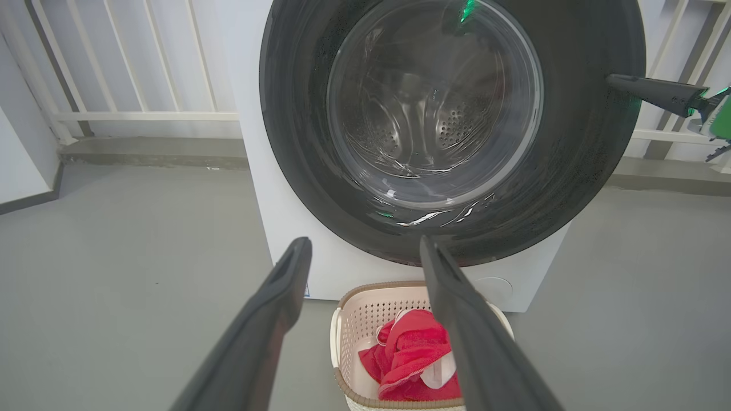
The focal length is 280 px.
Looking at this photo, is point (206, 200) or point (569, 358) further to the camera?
point (206, 200)

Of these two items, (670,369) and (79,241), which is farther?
(79,241)

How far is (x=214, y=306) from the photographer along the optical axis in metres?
0.660

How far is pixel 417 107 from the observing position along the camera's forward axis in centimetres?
44.3

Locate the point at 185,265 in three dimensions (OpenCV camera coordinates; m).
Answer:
(-0.503, 0.184, 0.773)

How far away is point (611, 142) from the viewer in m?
0.342

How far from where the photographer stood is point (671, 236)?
2.942ft

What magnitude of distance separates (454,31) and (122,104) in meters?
1.568

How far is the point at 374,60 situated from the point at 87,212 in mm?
1232

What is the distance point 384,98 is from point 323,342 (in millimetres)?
493

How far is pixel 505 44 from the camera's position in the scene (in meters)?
0.366

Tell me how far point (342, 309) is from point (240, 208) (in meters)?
0.681

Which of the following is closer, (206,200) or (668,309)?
(668,309)

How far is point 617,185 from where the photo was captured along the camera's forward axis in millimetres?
1201

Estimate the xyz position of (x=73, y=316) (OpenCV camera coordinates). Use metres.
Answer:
(-0.691, 0.277, 0.622)

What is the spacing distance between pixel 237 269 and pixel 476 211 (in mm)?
638

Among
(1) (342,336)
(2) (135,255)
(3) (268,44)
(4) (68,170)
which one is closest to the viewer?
(3) (268,44)

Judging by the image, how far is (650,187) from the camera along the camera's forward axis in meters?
1.196

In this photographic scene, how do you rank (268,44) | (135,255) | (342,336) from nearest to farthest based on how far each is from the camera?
(268,44), (342,336), (135,255)

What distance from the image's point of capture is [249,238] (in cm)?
86.8

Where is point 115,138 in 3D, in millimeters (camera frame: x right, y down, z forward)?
(-1310, -323, 1414)

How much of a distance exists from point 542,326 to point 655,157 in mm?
1348

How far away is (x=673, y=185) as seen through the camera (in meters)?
1.175
